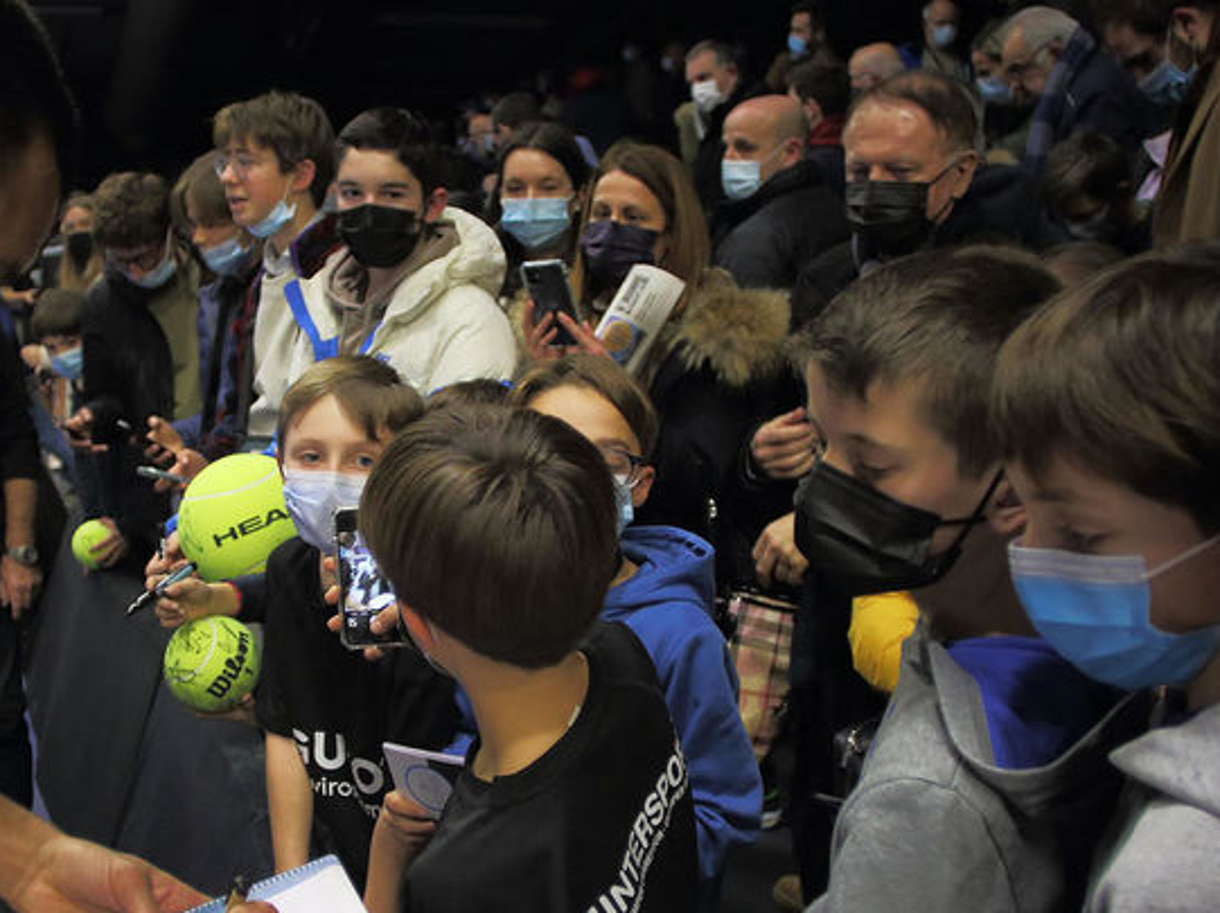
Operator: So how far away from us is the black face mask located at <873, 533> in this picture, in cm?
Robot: 100.6
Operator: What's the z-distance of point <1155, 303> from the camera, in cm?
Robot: 72.6
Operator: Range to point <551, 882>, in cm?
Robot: 84.2
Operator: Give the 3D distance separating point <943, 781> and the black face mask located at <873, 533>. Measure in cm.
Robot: 26.7
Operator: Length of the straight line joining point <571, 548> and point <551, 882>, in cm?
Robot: 19.9
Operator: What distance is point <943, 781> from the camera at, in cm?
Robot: 77.9
